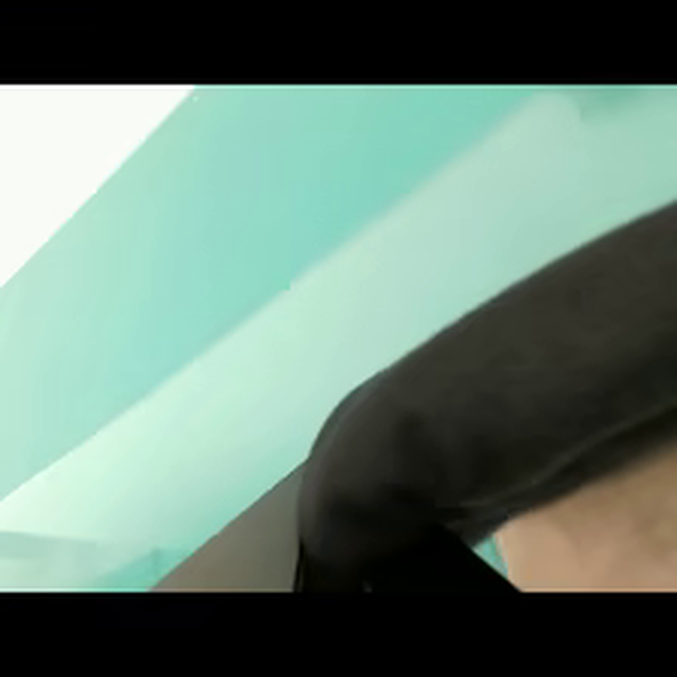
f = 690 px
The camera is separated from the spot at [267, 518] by 14 centimeters.
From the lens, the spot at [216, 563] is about 12 centimeters away.
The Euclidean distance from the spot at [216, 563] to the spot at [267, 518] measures 2 centimeters.
